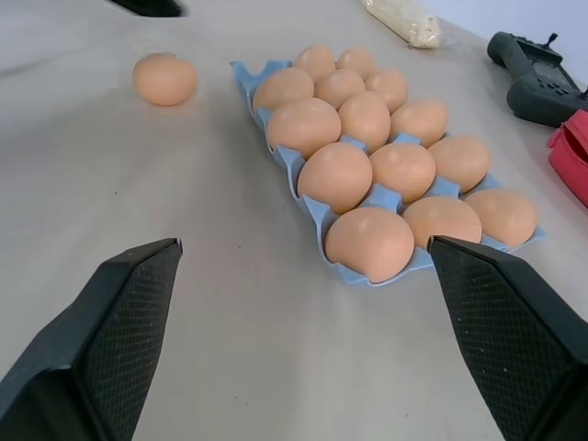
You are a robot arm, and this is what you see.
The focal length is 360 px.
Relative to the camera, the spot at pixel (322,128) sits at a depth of 9 inches.
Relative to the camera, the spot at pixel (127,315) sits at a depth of 3 inches.
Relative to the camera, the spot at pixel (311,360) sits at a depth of 7 inches.
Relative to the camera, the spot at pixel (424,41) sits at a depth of 19 inches.
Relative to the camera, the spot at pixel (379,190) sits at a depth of 8 inches.
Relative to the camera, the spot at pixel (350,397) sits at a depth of 6 inches.
